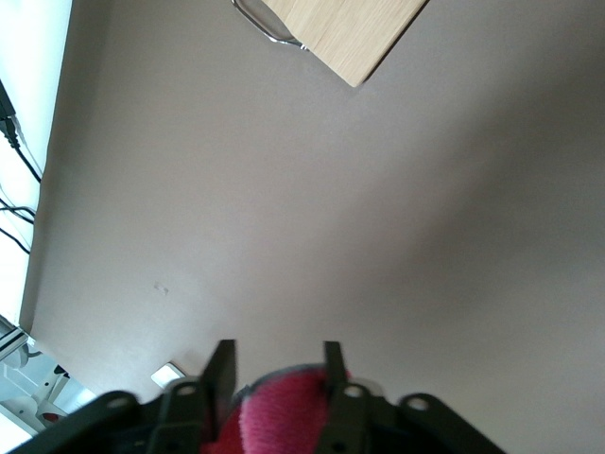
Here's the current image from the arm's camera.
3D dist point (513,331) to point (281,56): 0.405m
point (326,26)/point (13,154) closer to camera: point (326,26)
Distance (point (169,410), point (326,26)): 0.330m
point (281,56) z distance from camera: 0.372m
